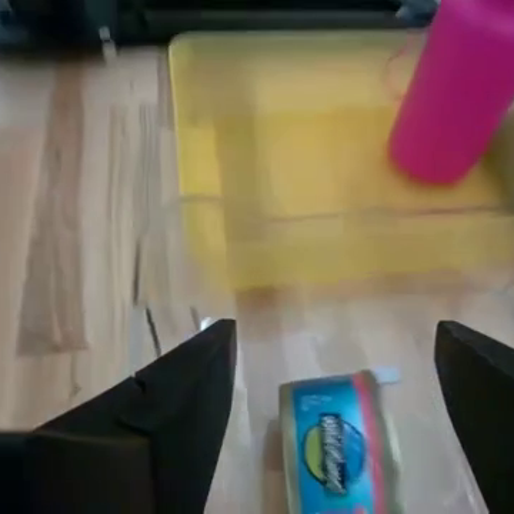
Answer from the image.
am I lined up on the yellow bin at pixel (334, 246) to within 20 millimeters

nope

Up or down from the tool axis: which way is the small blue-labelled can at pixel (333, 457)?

down

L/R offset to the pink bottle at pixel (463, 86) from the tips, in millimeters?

right by 98 millimeters

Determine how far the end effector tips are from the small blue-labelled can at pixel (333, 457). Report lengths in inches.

approx. 3.7 inches

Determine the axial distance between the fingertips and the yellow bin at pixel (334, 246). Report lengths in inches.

approx. 6.6 inches

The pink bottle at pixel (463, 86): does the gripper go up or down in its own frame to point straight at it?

up

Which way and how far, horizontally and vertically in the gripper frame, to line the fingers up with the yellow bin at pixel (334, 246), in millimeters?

right by 14 millimeters and down by 35 millimeters

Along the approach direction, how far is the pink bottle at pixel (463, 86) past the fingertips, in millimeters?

approx. 221 millimeters

